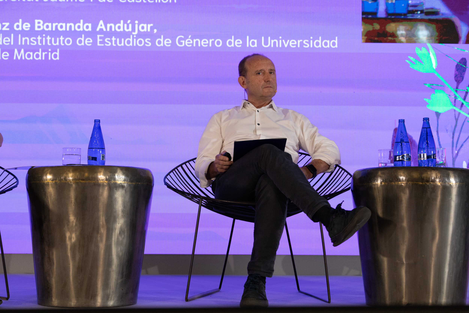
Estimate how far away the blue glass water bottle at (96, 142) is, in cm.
828.8
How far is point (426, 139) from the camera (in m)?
8.162
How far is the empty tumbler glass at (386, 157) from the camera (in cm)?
817.5
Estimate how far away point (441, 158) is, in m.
8.051
